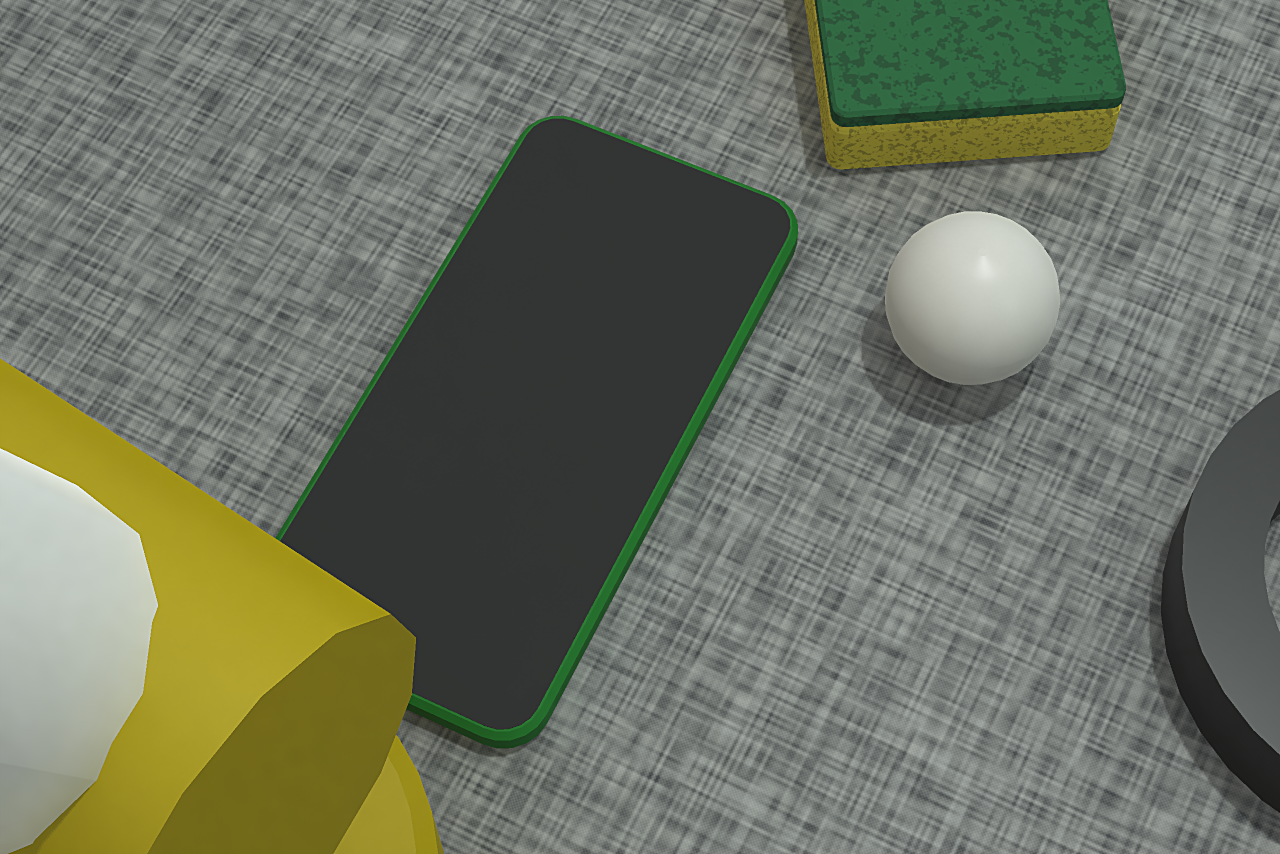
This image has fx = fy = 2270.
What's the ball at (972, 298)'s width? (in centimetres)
3.9 centimetres
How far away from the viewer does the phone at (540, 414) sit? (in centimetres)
52.3 centimetres
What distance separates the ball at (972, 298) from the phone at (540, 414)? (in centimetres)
10.2 centimetres
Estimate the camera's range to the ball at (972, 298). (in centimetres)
50.3 centimetres
